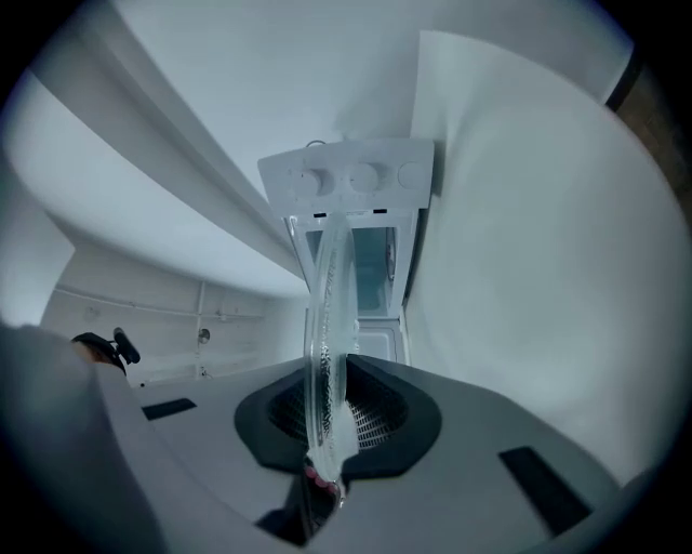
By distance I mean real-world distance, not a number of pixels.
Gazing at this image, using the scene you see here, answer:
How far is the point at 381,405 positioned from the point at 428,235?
0.909 ft

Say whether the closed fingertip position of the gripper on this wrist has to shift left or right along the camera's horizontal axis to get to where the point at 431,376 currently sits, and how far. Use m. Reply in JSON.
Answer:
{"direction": "right", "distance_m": 0.051}

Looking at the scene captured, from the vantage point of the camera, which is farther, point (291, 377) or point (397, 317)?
point (397, 317)

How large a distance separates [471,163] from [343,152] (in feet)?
0.48

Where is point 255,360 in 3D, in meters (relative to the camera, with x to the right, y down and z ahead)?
(-1.927, 1.772, 2.979)

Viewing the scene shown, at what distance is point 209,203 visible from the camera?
49.9 cm

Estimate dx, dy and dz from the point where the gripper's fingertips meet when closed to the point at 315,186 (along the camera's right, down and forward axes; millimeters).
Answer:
(-34, -170, 88)

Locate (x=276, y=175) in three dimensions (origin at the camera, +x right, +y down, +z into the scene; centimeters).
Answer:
(-9.9, -14.2, 19.8)

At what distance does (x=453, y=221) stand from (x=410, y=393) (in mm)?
201

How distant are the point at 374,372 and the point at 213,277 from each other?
2113 millimetres

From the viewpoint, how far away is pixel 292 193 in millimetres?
216

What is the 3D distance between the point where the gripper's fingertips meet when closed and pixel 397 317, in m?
0.39

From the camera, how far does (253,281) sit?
1667 mm

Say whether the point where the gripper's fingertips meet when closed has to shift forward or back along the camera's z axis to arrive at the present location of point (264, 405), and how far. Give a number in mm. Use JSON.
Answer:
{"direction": "back", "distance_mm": 55}

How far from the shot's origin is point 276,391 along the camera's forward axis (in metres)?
0.06

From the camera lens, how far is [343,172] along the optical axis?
0.19 m

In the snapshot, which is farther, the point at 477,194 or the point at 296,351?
the point at 296,351

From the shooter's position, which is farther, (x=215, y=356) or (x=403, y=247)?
(x=215, y=356)

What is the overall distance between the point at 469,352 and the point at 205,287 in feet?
8.96

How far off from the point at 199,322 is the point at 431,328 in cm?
270.5

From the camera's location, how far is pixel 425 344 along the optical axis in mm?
300

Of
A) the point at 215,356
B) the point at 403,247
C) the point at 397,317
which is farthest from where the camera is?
the point at 215,356

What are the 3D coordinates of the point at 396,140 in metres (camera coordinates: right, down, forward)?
(0.060, -0.166, 0.160)

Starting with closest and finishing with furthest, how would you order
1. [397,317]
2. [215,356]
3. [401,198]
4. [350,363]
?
[350,363]
[401,198]
[397,317]
[215,356]

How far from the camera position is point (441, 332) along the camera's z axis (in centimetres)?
22.8

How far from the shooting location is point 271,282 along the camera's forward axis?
5.590ft

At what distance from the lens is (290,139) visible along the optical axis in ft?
1.26
